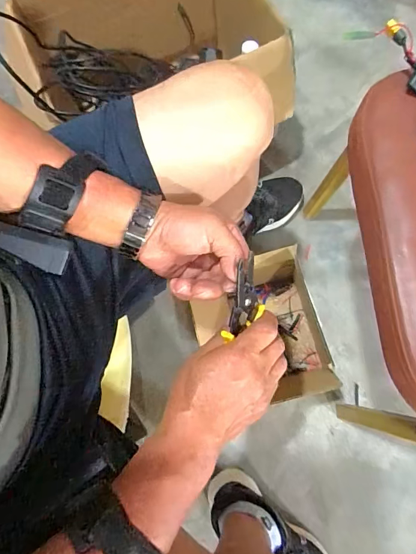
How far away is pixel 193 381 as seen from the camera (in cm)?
35.0

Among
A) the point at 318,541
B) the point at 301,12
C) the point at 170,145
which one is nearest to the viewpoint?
the point at 170,145

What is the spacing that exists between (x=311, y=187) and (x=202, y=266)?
1.791 ft

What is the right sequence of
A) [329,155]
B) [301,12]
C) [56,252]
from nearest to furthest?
[56,252] < [329,155] < [301,12]

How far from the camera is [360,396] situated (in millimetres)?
726

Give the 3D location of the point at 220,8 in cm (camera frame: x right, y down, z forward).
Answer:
(2.5, -55.2, 74.8)

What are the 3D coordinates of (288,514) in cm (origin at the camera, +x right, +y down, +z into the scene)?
(13.8, 39.9, 68.9)

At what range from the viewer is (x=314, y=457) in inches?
27.93

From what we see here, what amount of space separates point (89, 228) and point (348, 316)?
0.585 meters

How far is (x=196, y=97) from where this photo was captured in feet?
1.172

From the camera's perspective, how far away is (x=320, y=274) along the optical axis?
0.792m

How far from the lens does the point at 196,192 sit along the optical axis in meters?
0.401

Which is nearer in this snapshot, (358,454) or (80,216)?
(80,216)

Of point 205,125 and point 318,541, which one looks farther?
point 318,541

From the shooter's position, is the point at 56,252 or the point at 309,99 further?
the point at 309,99

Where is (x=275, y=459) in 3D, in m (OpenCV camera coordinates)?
(0.122, 0.322, 0.716)

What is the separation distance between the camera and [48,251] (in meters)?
0.329

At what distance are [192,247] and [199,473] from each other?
185 mm

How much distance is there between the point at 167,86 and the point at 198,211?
0.131m

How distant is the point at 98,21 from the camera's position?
0.776 metres

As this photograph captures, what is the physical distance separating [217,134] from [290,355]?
1.678 ft

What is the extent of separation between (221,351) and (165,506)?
123 millimetres

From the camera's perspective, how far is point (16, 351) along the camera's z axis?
1.119 ft
